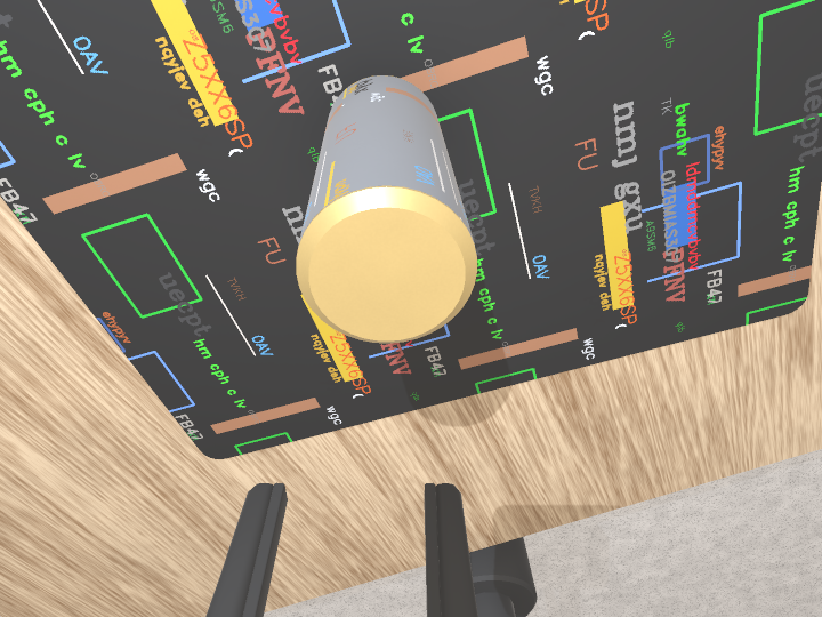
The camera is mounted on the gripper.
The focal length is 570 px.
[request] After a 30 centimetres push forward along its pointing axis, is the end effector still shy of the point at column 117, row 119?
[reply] nope
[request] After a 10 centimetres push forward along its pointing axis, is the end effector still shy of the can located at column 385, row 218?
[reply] nope
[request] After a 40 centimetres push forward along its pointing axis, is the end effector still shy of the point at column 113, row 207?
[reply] nope
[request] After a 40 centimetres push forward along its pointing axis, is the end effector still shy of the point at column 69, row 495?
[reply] nope
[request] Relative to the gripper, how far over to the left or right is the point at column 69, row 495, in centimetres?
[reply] It's 23.8 centimetres to the left.
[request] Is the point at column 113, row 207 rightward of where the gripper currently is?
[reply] nope
